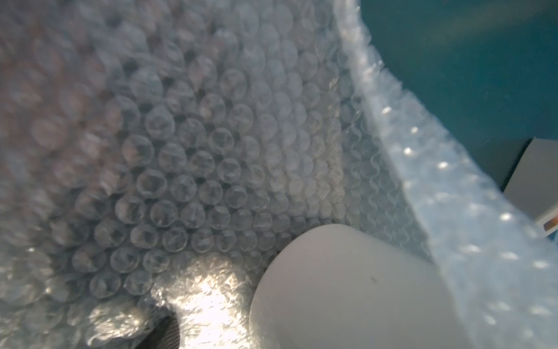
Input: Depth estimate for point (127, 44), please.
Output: Around 0.063 m.
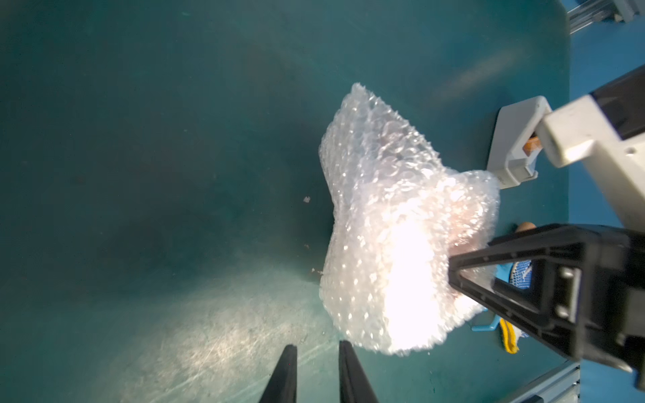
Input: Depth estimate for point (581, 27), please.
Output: Around 0.467 m.
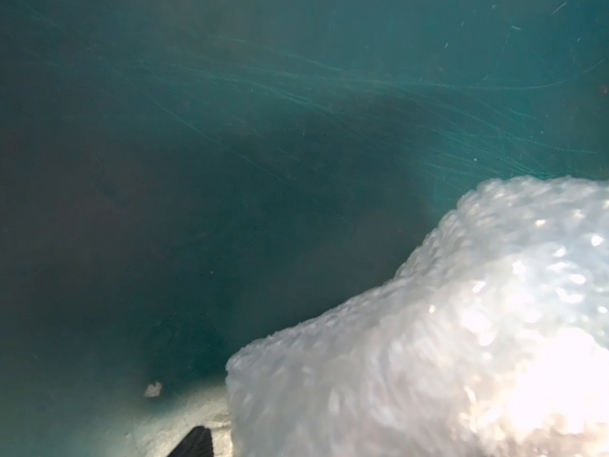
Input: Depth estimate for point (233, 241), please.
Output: Around 0.129 m.
